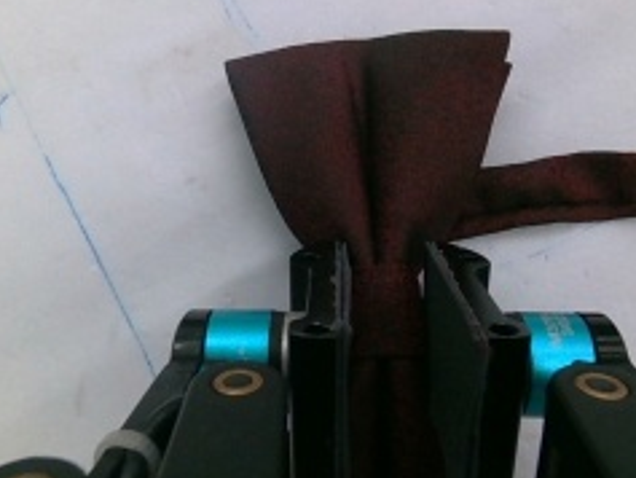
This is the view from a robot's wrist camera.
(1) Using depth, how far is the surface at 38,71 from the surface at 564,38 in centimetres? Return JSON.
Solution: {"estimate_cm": 12.0}
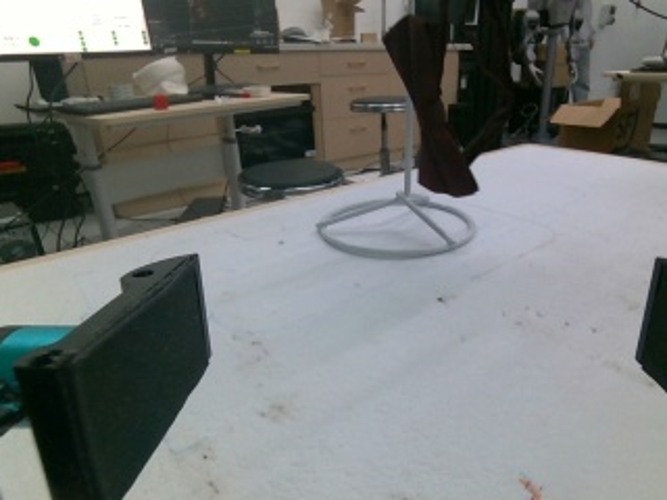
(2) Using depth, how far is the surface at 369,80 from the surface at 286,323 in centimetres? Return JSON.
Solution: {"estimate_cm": 315.6}
